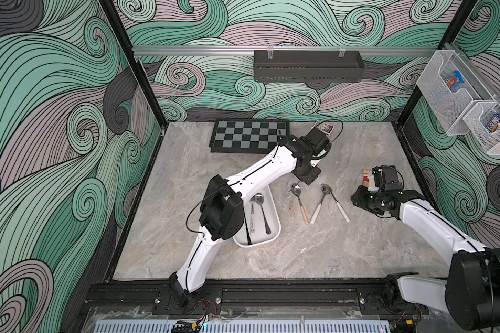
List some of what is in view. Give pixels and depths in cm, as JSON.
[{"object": "wooden handle steel spoon", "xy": [296, 189], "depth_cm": 97.3}, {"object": "aluminium back rail", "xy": [285, 49], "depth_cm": 95.3}, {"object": "white slotted cable duct", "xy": [259, 328], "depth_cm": 71.2}, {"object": "blue card pack in bin", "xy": [496, 121], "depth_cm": 68.6}, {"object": "blue red item in bin", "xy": [453, 82], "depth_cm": 84.8}]
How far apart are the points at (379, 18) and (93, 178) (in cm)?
111.0
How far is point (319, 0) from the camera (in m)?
0.853
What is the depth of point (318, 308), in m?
0.735
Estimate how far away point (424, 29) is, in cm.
93.2
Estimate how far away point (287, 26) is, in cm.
92.3
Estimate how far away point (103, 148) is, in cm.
83.6
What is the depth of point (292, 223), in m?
0.912
